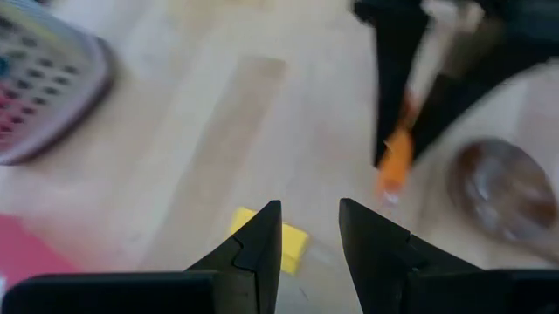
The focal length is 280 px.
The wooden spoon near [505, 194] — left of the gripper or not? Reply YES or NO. NO
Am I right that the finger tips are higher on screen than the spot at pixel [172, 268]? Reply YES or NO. YES
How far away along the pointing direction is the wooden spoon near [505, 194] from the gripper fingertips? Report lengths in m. 0.063 metres
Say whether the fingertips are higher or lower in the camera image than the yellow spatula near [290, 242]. Higher
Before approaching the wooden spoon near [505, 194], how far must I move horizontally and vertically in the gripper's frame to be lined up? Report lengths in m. Right by 0.131 metres / down by 0.025 metres
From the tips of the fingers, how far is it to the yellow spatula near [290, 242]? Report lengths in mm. 103 millimetres
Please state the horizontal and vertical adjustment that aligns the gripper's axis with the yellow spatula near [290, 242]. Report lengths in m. Left by 0.004 metres / down by 0.071 metres
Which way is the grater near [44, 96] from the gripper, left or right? Left
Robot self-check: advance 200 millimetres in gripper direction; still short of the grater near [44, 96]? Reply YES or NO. NO
